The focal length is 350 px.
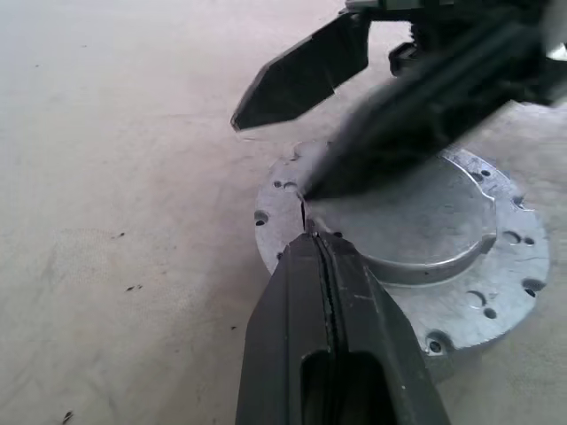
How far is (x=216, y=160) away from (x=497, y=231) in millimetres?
135

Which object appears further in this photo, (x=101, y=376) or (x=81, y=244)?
(x=81, y=244)

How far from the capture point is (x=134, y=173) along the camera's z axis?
18.1 cm

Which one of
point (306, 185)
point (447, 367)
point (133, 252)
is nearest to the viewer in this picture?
point (447, 367)

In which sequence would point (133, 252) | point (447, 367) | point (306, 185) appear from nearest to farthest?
point (447, 367) → point (306, 185) → point (133, 252)

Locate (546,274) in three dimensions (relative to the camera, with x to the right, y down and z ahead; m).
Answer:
(0.079, 0.018, 0.101)

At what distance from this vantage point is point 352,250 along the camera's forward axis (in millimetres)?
85

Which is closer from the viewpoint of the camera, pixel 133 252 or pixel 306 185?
pixel 306 185

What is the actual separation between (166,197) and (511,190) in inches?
5.74

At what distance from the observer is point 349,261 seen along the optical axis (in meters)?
0.079

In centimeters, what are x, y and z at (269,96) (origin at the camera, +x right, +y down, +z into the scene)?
(-0.4, -5.2, 15.4)

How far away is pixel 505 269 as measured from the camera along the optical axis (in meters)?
0.100

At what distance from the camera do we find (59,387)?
11.2cm

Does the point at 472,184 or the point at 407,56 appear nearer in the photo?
the point at 472,184

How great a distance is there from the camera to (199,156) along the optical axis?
0.625ft

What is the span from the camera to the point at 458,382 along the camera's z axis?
114 millimetres

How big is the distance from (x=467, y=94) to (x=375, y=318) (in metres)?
0.075

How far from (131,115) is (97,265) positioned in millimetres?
114

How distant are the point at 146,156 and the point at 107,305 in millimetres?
90

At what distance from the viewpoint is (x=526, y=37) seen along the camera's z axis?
0.095m

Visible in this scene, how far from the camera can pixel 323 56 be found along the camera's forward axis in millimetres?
152

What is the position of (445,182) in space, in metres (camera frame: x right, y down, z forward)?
(0.053, -0.010, 0.111)

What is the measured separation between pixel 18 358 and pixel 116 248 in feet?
0.167
